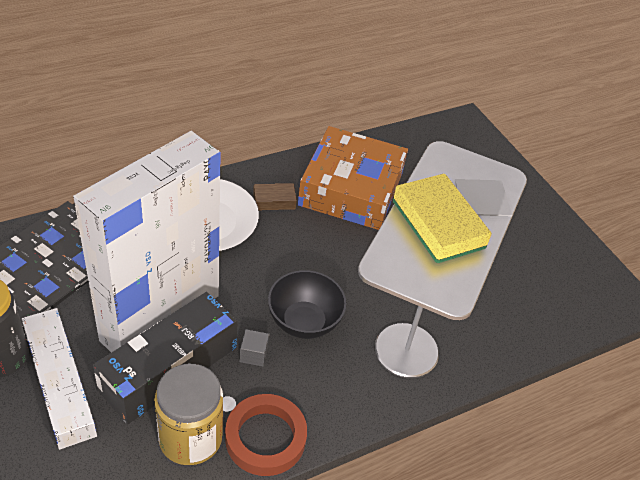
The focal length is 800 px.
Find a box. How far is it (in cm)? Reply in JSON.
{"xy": [59, 379], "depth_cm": 107.1}
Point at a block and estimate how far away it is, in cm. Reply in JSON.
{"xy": [275, 196], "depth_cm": 136.8}
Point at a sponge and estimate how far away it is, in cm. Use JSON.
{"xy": [441, 218], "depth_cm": 95.2}
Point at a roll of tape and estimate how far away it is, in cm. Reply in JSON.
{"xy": [261, 461], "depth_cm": 103.6}
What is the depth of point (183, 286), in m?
1.141
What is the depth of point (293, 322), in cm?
121.5
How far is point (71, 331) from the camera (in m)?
1.169
